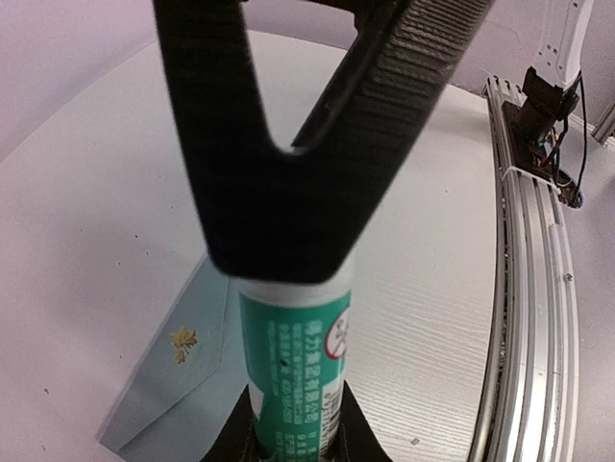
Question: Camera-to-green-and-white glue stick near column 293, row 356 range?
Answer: 5.1 cm.

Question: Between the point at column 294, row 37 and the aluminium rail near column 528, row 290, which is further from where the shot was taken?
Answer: The point at column 294, row 37.

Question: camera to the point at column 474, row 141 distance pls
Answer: 45.1 cm.

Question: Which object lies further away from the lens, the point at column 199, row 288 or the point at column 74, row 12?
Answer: The point at column 74, row 12.

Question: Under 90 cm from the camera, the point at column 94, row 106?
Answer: Yes.

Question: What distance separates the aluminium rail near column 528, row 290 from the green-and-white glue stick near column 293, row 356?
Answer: 35.5 cm.

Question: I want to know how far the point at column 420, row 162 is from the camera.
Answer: 40.8 cm.

